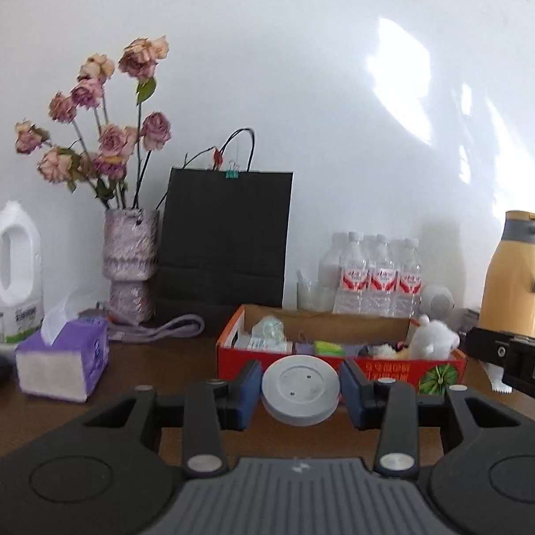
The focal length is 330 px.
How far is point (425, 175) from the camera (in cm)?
71.1
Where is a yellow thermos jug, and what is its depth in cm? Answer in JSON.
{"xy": [516, 273], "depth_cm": 53.7}
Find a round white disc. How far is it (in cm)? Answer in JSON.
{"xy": [300, 394], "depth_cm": 13.6}
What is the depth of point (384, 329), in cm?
61.9
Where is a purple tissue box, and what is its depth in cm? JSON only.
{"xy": [63, 361], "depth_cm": 29.8}
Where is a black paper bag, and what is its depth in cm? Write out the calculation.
Location: (224, 242)
Endpoints: (212, 334), (226, 171)
Size in the image = √((226 - 212)² + (334 - 171)²) = 164 px
True size ≈ 32.1 cm
Distance from the camera = focal length · true size / size in the image = 330 · 32.1 / 164 = 64.6 cm
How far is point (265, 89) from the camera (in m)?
0.666
